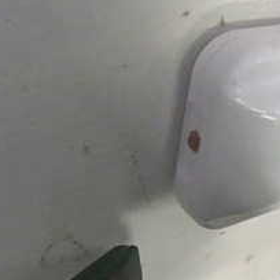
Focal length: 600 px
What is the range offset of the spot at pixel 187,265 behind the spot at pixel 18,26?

2.6 in

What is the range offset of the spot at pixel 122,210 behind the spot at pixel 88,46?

1.2 in

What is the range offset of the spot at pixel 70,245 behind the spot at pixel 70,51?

1.1 in

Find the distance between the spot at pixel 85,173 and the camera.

5.3 in

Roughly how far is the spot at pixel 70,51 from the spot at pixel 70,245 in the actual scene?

2.0 in

